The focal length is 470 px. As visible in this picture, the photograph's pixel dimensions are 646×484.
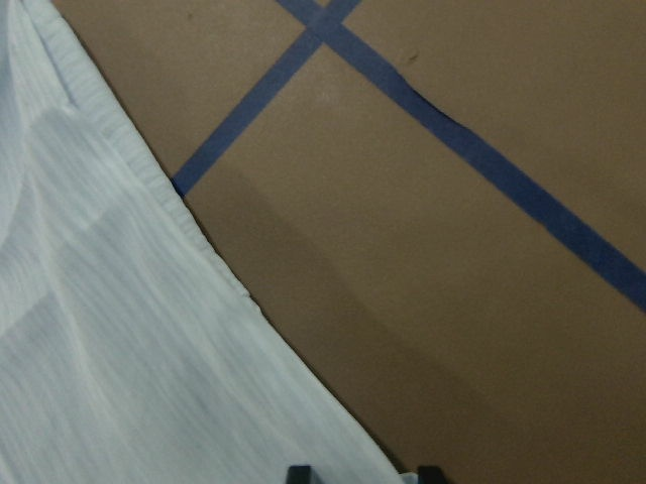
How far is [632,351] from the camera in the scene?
14.6 centimetres

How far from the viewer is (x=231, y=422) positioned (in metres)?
0.174

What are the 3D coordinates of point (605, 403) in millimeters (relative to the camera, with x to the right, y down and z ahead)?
(88, 51, 146)

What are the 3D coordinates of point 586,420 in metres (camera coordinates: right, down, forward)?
(0.083, 0.057, 0.147)

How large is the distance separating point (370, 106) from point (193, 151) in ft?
0.249

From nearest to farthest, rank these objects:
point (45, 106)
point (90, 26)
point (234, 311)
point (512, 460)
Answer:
point (512, 460) → point (234, 311) → point (45, 106) → point (90, 26)

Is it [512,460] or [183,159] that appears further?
[183,159]

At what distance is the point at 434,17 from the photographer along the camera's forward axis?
176 millimetres

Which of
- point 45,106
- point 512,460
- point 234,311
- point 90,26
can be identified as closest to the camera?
point 512,460

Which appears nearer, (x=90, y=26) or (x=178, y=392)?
(x=178, y=392)

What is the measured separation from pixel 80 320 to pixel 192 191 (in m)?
0.072

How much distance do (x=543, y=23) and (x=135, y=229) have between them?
0.570ft

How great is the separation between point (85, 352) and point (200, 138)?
0.332 ft

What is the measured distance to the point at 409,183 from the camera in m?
0.171

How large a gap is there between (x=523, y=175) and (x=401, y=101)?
5.2cm

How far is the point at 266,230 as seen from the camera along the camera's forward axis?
0.182 meters

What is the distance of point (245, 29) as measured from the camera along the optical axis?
197 mm

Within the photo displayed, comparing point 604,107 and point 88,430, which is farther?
point 88,430

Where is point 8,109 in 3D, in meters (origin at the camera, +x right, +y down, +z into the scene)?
(-0.141, -0.059, 0.207)

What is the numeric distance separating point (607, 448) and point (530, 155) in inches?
3.82

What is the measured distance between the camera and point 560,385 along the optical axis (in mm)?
150

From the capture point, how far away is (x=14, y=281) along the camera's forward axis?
0.668 ft

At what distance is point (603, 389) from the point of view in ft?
0.481
